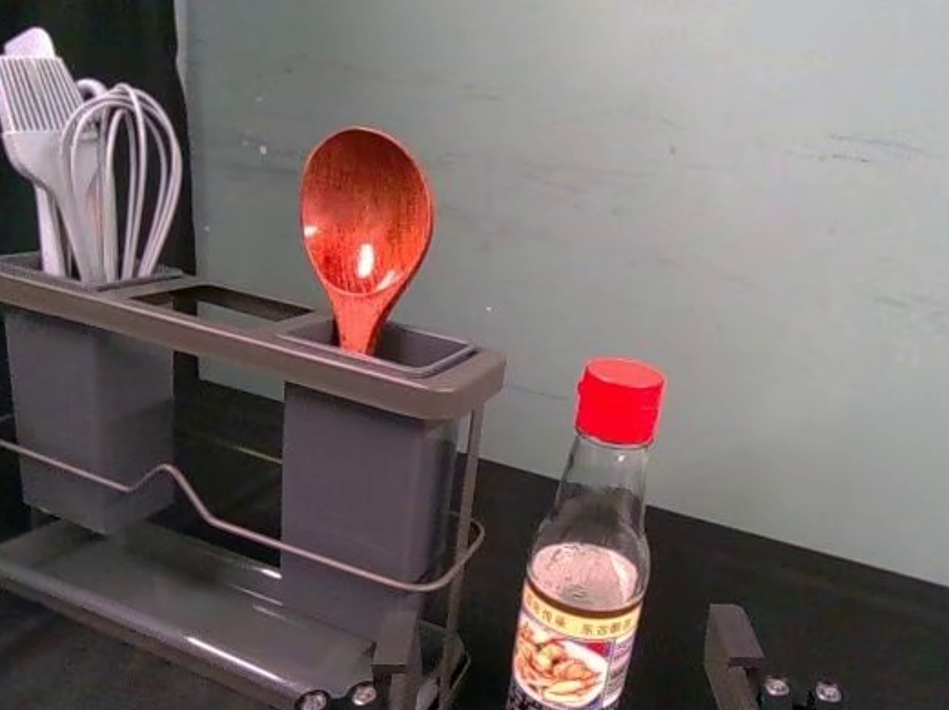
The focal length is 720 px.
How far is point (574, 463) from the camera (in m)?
0.262
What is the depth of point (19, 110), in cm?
29.2
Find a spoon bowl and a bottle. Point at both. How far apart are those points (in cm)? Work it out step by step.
Spoon bowl: at (367, 206), depth: about 29.9 cm
Bottle: at (585, 579), depth: about 25.7 cm
Offset across the image: about 16.8 cm
Depth offset = 29.9 - 25.7 = 4.2 cm
Total distance = sqrt(offset across the image^2 + depth offset^2) = sqrt(16.8^2 + 4.2^2) = 17.3 cm
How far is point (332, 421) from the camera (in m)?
0.266
